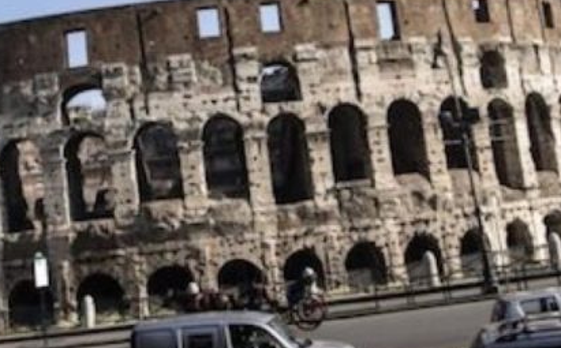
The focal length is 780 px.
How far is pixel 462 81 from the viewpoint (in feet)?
109

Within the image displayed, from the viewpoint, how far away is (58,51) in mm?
30596

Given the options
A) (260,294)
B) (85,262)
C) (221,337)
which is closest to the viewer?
(221,337)

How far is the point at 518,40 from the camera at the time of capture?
35566mm

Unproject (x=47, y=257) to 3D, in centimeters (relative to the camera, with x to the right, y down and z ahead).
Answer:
(-892, 317, 2898)

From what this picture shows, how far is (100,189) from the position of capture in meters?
40.0

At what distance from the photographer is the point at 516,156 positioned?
34.1 meters

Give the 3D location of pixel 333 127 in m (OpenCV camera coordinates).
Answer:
(2.30, -2.04, 34.78)

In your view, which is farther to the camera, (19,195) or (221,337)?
(19,195)

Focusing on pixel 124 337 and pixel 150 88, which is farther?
pixel 150 88

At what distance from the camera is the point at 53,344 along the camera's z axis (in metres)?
23.8

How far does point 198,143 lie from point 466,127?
9.99 meters

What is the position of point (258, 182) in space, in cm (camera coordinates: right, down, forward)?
(-88, 32, 3007)

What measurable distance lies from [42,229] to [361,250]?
41.0 ft

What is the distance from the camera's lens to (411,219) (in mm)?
30803

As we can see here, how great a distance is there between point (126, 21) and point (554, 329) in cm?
2540

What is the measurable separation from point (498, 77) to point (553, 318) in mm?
27086

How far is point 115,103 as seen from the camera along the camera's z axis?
30.1m

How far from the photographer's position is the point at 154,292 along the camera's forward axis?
96.3ft

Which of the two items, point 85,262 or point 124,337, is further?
point 85,262

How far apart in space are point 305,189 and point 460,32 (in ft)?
31.0

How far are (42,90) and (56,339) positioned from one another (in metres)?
10.4

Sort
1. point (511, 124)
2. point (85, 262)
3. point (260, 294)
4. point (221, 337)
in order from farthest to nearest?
1. point (511, 124)
2. point (85, 262)
3. point (260, 294)
4. point (221, 337)
